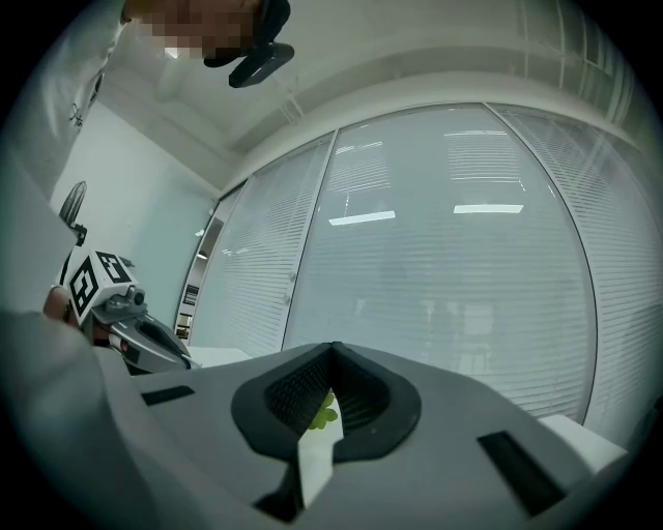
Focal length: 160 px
**Of pixel [219, 283] and pixel [319, 327], which sits deeper in the scene?**
pixel [219, 283]

**Depth to pixel [421, 216], please. In millimetres, please.**
480 millimeters

**Distance from pixel [316, 298] to pixel [421, 216], in millimetres?**
468 millimeters

**What depth does the camera see pixel [290, 176] at, in millimetres?**
1033 millimeters

**Report the depth value at pixel [293, 276]. In millimetres, please.**
634 millimeters

**Give me the depth of pixel [410, 323]. In millimetres, please.**
392 millimeters

**Depth estimate for pixel [316, 298], please. In millimetres, please.**
560 millimeters

